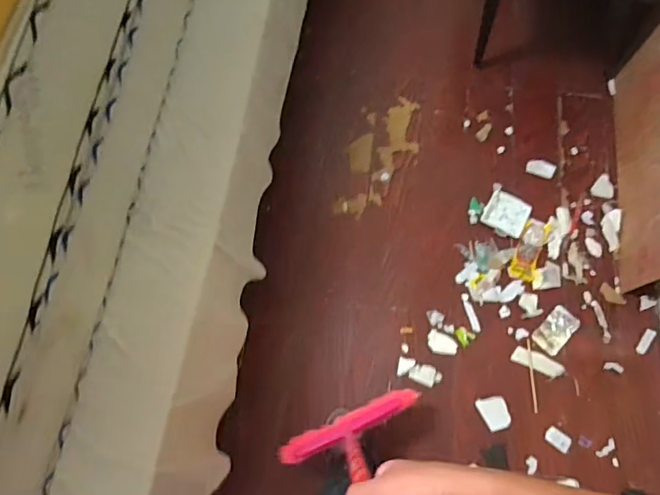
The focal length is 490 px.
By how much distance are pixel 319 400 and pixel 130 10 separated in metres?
1.03

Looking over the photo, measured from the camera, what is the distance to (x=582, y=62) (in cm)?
173.5

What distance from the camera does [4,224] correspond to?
0.72 m

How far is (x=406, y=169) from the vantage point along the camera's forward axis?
1564 millimetres

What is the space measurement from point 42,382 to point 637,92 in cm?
168.2

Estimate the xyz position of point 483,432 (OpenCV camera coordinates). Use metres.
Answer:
(0.403, 0.483, 1.263)

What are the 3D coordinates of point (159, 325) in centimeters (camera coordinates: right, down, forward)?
(-33.4, 15.4, 98.8)

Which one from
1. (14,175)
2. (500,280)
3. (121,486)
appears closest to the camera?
(14,175)

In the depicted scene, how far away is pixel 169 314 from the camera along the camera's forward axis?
3.271 ft

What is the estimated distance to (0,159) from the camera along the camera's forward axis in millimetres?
704

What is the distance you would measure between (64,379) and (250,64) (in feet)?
2.64

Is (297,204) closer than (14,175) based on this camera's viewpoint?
No

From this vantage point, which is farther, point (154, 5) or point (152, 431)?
point (154, 5)

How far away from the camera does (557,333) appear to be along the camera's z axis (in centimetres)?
132.4

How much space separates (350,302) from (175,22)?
2.819ft

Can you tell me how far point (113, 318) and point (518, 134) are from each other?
4.220 ft

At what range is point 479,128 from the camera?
1576 millimetres

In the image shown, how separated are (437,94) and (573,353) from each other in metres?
0.92

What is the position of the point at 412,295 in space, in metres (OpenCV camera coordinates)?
(0.238, 0.137, 1.405)

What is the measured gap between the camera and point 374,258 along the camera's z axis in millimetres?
1459

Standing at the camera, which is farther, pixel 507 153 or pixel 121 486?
pixel 507 153

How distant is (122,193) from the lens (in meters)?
1.06

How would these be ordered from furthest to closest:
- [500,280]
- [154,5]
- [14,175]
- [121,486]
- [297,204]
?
[297,204] → [500,280] → [154,5] → [121,486] → [14,175]
